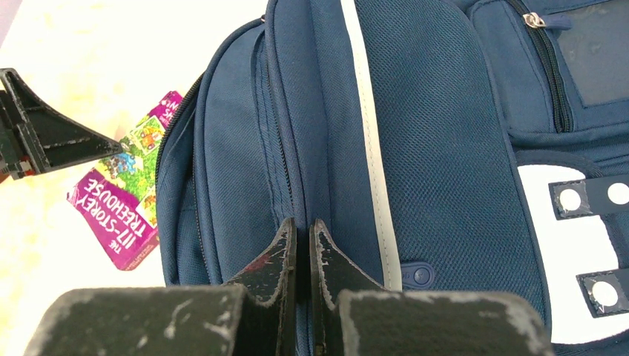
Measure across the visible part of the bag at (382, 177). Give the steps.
Physical span: about 35.9 cm
Edge pixels: (156, 177), (607, 177)
Span in the image = 607 - 156 = 451 px
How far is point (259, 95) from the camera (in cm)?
18.1
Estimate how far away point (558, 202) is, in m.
0.27
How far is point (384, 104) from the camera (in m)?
0.22
